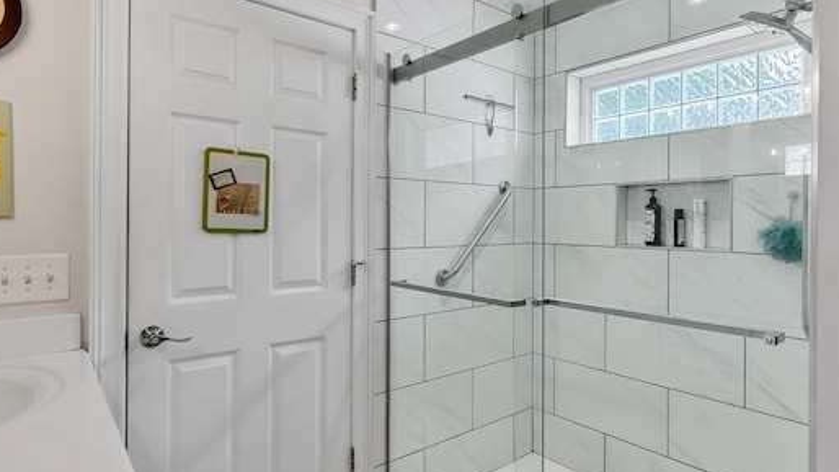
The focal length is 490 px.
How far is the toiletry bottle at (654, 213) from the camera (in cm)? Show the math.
Opposite edges: (652, 188), (653, 246)
Physical size ≈ 24.3 cm
Apparent size = √((653 - 652)² + (246 - 188)²) = 58 px
Depth = focal length · physical size / apparent size = 490 · 24.3 / 58 = 205.3 cm
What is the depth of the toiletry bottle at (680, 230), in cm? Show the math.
Opposite edges: (679, 208), (680, 247)
Physical size ≈ 15.9 cm
Apparent size = √((680 - 679)² + (247 - 208)²) = 39 px
Depth = focal length · physical size / apparent size = 490 · 15.9 / 39 = 199.8 cm
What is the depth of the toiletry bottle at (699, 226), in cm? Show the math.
Opposite edges: (700, 198), (699, 249)
Physical size ≈ 20.0 cm
Apparent size = √((700 - 699)² + (249 - 198)²) = 51 px
Depth = focal length · physical size / apparent size = 490 · 20.0 / 51 = 192.2 cm
